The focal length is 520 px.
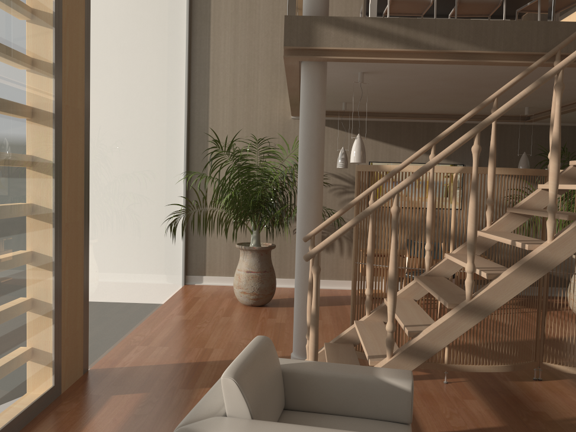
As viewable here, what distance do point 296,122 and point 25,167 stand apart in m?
4.69

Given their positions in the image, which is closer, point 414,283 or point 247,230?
point 414,283

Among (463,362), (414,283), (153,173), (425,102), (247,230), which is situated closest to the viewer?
(414,283)

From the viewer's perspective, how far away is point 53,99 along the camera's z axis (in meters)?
3.35

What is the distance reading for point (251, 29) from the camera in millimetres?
7233

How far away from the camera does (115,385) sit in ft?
12.4

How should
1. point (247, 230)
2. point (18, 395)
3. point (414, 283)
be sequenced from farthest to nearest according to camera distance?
point (247, 230), point (414, 283), point (18, 395)

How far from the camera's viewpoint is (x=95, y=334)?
4.20m

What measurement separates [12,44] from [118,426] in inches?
89.2

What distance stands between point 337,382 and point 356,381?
0.09 meters

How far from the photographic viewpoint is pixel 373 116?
720 cm

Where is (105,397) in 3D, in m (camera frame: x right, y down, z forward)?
(-1.23, 1.23, 3.56)

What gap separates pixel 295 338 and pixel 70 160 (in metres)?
2.12

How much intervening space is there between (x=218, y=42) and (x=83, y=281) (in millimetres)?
4458

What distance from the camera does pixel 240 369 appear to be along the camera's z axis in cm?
211

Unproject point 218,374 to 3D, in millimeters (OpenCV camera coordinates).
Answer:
(-531, 1218, 4029)

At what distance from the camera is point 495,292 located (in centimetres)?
283

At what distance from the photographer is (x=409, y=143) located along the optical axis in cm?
728

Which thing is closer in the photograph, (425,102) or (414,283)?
(414,283)

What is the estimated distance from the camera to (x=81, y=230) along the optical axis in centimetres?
383

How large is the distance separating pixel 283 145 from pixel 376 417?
5.24m

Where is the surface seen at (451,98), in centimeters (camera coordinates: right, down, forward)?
(183, -132, 588)

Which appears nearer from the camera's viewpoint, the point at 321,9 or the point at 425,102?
the point at 321,9
